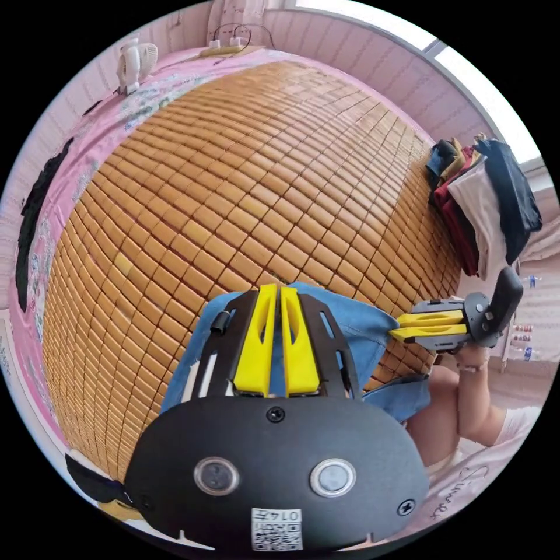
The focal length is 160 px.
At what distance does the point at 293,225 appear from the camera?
22.6 centimetres

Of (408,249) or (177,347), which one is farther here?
(408,249)

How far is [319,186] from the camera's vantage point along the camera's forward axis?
9.29 inches

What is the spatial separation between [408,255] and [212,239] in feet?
1.101

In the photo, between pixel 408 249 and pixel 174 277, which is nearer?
pixel 174 277

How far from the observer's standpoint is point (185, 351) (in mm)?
187

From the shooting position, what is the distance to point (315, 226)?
0.759 ft

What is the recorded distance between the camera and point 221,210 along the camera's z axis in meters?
0.212

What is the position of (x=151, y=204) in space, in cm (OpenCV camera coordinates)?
(-21.2, -13.0, 19.4)

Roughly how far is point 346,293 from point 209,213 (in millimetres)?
230

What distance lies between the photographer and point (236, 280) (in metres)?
0.212

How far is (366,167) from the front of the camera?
0.833ft

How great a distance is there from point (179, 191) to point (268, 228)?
15.9cm

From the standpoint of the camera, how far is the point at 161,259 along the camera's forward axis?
7.74 inches

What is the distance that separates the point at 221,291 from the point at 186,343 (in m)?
0.091

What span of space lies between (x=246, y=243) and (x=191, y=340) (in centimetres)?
14.8

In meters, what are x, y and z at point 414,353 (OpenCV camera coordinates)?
(0.255, 0.133, 0.245)

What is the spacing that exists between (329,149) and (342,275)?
24.5 cm

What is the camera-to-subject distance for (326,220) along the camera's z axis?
23.4cm

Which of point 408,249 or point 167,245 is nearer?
point 167,245

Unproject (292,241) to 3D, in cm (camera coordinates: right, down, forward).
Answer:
(1.2, -6.2, 22.5)
